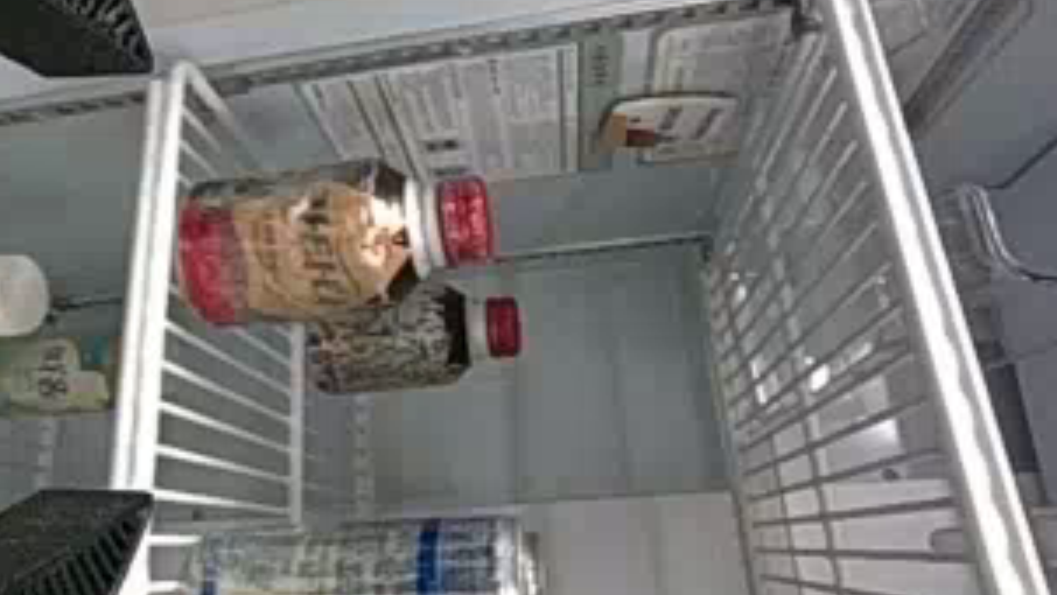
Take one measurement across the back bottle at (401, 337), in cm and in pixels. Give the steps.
Actual span ≈ 12.7 cm
Opposite edges: (310, 347), (519, 326)
Span in pixels = √((519 - 310)² + (347 - 326)²) = 210 px
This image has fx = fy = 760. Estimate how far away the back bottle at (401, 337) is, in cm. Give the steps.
Depth = focal length × actual span / span in pixels = 760 × 12.7 / 210 = 46.0 cm
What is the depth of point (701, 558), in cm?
53.0
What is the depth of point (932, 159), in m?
0.48
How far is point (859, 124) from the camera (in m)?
0.27
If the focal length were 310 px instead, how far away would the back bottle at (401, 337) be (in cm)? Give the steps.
Depth = focal length × actual span / span in pixels = 310 × 12.7 / 210 = 18.7 cm
